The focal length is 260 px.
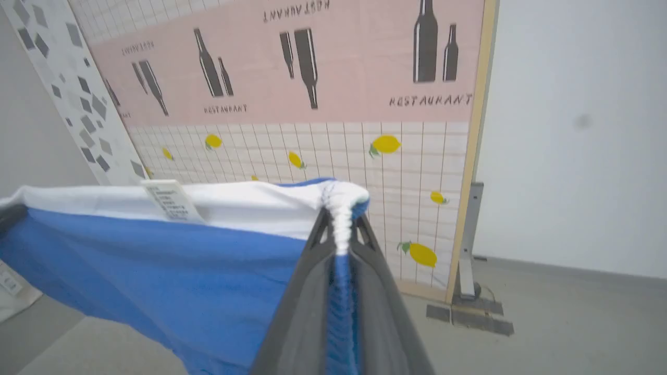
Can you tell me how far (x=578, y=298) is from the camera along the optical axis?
2.552 feet

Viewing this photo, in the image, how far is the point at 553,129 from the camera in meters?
0.625

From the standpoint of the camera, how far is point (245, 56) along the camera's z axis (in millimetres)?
665

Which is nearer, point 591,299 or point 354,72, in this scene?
point 354,72

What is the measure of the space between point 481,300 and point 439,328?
179mm

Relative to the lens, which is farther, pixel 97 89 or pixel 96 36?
pixel 97 89

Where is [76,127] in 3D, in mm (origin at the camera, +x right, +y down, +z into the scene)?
(-1212, -277, 1164)

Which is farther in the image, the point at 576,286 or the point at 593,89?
the point at 576,286

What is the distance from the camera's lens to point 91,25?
0.814 meters

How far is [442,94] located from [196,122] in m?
0.750

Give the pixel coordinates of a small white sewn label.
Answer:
(169, 201)

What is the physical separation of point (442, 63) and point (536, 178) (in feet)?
1.460

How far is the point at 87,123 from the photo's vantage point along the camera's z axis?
110.8 cm

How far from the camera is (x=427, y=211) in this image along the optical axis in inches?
26.95

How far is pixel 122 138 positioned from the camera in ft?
3.468

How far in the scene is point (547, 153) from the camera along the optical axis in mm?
656

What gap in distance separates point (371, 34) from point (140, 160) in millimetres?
1074

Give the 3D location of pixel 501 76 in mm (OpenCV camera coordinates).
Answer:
(402, -264, 609)
